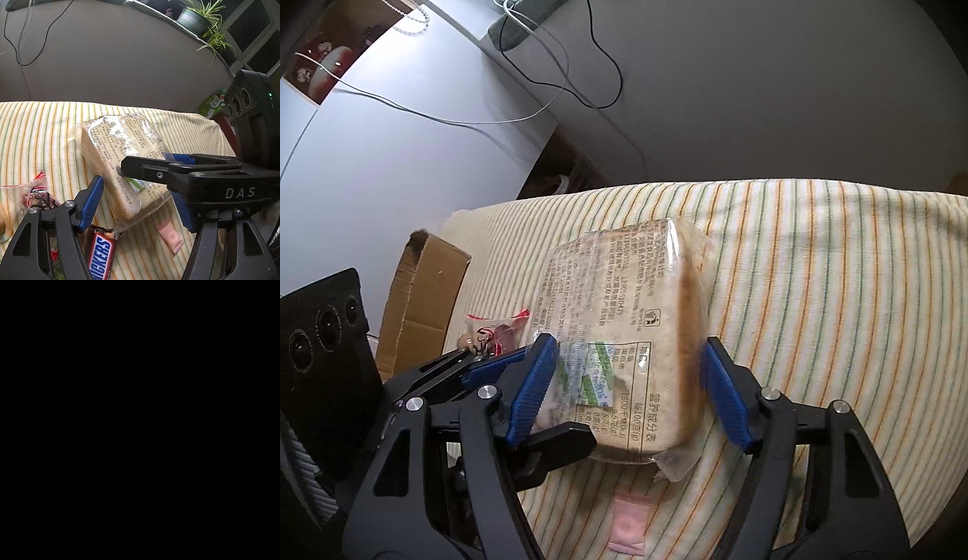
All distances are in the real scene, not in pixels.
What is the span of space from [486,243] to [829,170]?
0.601 m

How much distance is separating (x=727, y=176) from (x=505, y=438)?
2.046 ft

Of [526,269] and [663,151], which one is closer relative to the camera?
[526,269]

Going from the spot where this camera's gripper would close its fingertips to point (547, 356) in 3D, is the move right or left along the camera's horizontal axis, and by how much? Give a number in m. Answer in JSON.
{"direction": "left", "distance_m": 0.032}

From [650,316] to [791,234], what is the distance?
0.079 metres

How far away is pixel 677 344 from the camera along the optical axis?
9.1 centimetres

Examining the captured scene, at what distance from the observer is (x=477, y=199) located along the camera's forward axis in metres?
0.474

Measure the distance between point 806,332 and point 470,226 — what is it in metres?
0.382

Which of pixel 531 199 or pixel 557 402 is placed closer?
pixel 557 402

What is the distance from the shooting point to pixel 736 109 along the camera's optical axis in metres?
0.378

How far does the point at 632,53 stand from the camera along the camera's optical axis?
1.106 ft

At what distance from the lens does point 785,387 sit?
0.089 metres

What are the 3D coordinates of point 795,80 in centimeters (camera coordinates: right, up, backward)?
(26.5, 29.7, -26.5)

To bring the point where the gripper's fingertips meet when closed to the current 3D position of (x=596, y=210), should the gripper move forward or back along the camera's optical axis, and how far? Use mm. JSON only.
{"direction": "forward", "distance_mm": 58}

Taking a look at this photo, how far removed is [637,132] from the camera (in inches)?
21.12

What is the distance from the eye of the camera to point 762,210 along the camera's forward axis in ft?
0.394

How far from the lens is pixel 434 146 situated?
369 mm

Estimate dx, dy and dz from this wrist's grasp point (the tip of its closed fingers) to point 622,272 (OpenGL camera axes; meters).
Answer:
(-0.002, 0.037, 0.016)

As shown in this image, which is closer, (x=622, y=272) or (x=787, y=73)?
(x=622, y=272)

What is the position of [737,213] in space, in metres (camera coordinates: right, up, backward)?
(0.059, 0.031, -0.128)

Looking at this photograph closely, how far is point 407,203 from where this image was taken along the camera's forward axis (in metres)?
0.353

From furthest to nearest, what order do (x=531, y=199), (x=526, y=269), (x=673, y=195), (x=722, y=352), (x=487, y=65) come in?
(x=487, y=65), (x=531, y=199), (x=526, y=269), (x=673, y=195), (x=722, y=352)

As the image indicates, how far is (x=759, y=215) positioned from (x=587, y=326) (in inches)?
3.89

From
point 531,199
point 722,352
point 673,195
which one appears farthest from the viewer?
point 531,199

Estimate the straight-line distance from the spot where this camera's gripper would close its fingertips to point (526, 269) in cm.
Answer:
12.0

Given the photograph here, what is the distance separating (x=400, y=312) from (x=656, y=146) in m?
0.618

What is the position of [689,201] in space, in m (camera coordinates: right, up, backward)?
(0.037, 0.041, -0.147)
